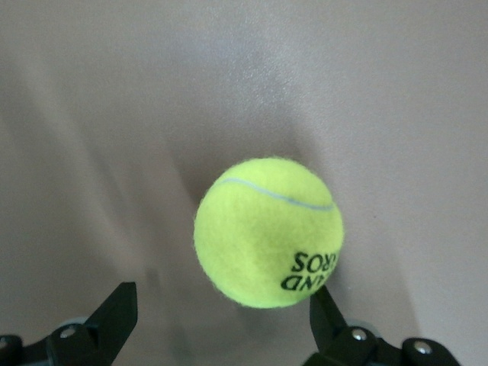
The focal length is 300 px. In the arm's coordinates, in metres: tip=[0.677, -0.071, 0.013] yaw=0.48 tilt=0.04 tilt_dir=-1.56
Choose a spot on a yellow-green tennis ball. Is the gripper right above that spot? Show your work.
Yellow-green tennis ball: pixel (270, 230)
Where the gripper would land: (227, 282)
Error right in the image ≈ 0.020 m
Error up in the image ≈ 0.053 m
Image right, in the arm's axes = (cos(yaw), sin(yaw)) = (cos(0.48), sin(0.48)) = (0.887, 0.462)
Image up, in the arm's axes = (-sin(yaw), cos(yaw)) = (-0.462, 0.887)
Move = error right · image right + error up · image up = 0.020 · (0.887, 0.462) + 0.053 · (-0.462, 0.887) = (-0.007, 0.056) m
Target = tip + move = (0.677, -0.071) + (-0.007, 0.056) = (0.670, -0.015) m
Length of the move = √((-0.007)² + 0.056²) = 0.056 m
Lined up (within 0.02 m)? 0.056 ≥ 0.02, so no
